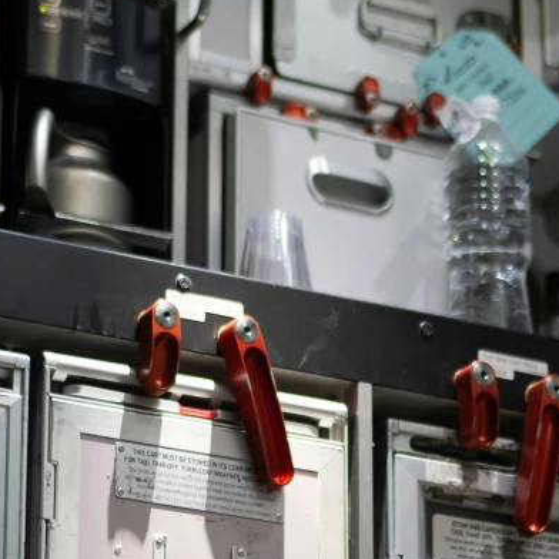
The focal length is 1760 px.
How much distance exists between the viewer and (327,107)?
2.98 m

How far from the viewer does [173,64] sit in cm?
275

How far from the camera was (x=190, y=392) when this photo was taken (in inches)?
95.1

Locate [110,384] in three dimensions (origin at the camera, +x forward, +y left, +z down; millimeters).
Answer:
(2441, 235, 146)

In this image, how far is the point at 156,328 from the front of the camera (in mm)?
2351

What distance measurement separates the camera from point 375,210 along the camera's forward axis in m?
2.91

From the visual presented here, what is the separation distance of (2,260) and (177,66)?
581 mm

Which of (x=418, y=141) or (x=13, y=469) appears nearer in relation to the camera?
(x=13, y=469)

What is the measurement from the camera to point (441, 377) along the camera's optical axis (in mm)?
2609

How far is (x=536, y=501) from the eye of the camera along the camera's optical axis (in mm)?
2562

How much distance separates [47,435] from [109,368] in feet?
0.46

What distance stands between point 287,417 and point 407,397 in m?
0.20

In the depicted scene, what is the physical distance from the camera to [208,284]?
8.06 feet

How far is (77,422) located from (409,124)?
98cm

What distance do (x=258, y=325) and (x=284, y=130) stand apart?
1.67 ft

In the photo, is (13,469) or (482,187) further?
(482,187)

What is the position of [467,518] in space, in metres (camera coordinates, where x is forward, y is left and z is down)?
(2.57, -0.27, 0.35)

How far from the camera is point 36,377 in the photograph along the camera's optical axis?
2378mm

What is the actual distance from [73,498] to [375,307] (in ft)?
1.91

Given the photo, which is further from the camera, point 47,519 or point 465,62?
point 465,62

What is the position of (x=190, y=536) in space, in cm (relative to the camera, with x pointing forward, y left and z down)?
(232, 12, 34)
